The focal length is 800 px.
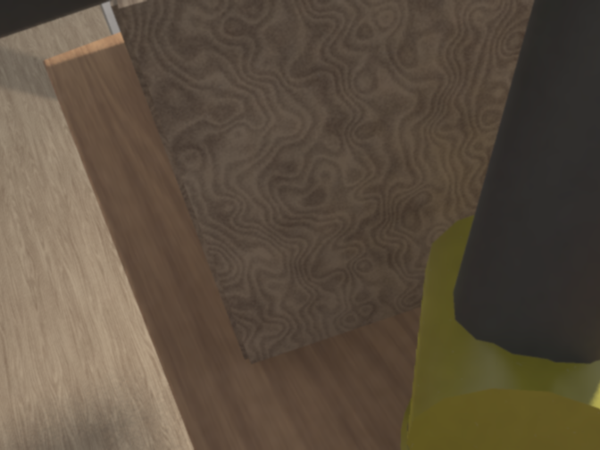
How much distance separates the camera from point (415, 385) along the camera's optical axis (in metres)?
0.380

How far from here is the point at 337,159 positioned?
46.6cm

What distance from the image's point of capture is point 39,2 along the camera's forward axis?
257 mm

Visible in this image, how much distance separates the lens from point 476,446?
36.5 cm

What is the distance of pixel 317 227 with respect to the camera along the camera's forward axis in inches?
19.53

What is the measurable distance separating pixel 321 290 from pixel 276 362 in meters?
0.067

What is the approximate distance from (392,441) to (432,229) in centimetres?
13.9

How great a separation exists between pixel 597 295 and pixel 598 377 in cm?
5.2

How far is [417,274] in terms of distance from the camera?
549mm

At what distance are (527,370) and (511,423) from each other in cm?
2.9

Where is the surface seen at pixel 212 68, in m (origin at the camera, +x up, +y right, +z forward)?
(0.079, -0.044, 0.406)

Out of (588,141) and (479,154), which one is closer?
(588,141)

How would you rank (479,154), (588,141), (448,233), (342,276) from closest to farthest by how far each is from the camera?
(588,141) → (448,233) → (479,154) → (342,276)

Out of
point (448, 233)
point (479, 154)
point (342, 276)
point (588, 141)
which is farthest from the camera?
point (342, 276)

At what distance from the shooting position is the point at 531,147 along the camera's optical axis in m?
0.278

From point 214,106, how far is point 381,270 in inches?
7.04

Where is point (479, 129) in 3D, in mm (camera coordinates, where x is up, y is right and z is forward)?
(58, 108, 479)

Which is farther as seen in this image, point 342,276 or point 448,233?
point 342,276

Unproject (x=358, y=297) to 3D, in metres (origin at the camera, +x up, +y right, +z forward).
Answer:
(-0.050, 0.040, 0.549)

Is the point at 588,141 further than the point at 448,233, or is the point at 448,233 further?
the point at 448,233

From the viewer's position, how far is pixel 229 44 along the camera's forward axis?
40.0cm

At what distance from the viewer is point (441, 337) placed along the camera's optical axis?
37.1 cm

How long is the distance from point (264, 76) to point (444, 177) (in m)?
0.143
